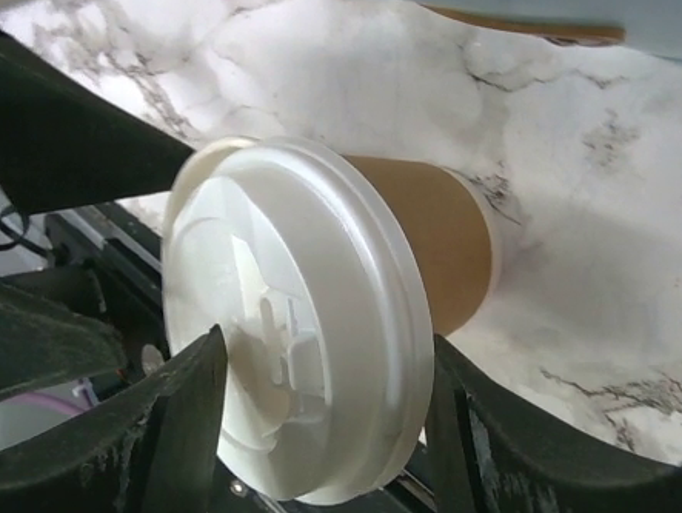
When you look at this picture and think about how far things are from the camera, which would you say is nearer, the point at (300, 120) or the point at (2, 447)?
point at (300, 120)

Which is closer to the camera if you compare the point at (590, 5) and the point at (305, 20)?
point at (590, 5)

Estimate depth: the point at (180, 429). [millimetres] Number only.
110

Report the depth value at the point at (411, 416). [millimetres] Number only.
127

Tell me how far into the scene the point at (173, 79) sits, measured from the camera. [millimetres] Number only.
347

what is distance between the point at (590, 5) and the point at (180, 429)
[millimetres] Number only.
96

